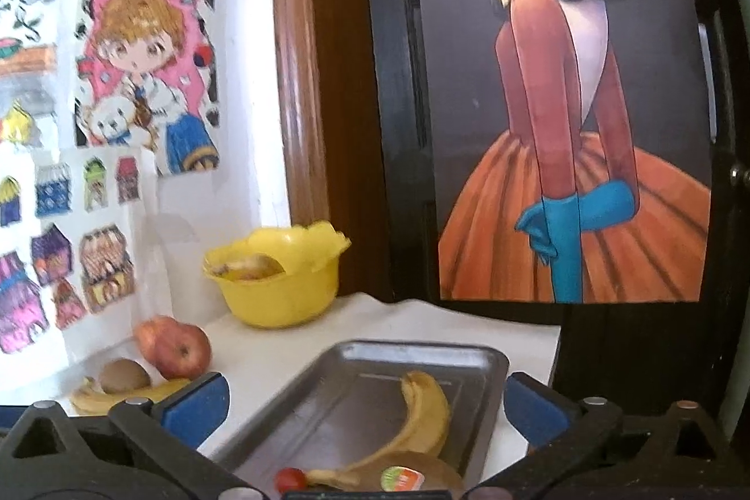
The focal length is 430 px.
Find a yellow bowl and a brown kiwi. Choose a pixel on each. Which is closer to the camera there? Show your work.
Yellow bowl: pixel (296, 296), depth ≈ 56.7 cm
Brown kiwi: pixel (122, 375), depth ≈ 40.6 cm
Compare the depths: 40.6 < 56.7
Closer to the camera: brown kiwi
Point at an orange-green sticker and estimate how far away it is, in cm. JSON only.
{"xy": [394, 478], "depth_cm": 22.4}
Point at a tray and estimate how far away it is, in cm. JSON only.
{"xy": [343, 406], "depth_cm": 40.2}
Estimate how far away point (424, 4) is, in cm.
74.1
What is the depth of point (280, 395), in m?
0.406
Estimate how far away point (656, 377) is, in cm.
81.0
